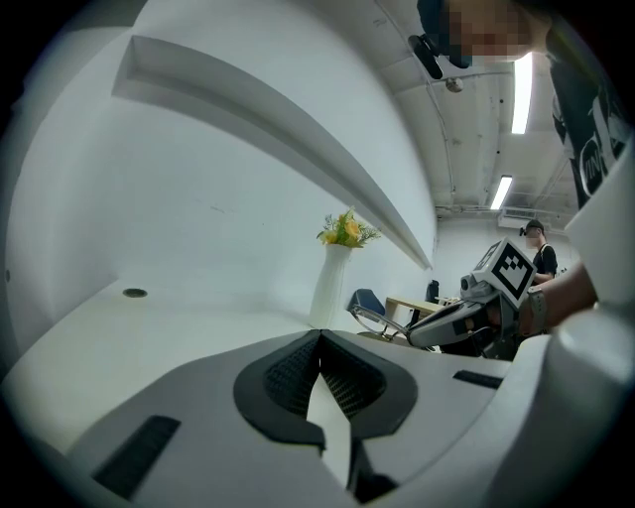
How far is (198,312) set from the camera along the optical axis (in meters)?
0.302

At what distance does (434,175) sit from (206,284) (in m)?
3.714

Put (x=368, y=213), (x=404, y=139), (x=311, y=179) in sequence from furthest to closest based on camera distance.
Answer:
(x=404, y=139), (x=368, y=213), (x=311, y=179)

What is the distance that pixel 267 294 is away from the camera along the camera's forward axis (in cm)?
60.2

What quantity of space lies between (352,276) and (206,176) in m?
0.980

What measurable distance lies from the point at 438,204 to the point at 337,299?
14.568ft

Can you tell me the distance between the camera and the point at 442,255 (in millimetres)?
3623

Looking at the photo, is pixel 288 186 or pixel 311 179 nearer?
pixel 288 186

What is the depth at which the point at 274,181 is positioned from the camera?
57.9cm

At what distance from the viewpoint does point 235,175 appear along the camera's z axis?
0.470 m

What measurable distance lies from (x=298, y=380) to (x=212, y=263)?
1.691 ft

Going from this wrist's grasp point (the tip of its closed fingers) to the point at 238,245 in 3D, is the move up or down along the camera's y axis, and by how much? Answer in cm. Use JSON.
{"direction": "up", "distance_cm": 8.6}

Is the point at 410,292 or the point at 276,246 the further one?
the point at 410,292

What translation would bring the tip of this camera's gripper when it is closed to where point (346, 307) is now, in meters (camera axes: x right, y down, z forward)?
(0.200, 0.326, 0.922)

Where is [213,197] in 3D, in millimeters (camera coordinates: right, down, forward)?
(-353, -192, 432)

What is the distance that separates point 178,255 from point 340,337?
1.758 ft

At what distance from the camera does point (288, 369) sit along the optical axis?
0.220 ft

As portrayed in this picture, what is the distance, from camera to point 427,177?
2.358 m

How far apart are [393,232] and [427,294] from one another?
131.56 inches

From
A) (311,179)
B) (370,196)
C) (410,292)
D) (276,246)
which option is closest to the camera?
(276,246)

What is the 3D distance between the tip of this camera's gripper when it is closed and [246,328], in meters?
0.283

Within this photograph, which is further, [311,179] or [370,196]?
[370,196]

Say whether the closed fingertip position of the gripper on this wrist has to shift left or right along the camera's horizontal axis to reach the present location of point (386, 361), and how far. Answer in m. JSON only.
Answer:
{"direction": "right", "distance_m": 0.026}

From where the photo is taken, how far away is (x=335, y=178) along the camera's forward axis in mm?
834

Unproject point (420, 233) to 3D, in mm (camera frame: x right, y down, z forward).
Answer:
(1440, -292, 1859)

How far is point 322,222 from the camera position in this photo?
791mm

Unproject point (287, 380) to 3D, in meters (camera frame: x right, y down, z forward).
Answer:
(-0.016, 0.067, 0.064)
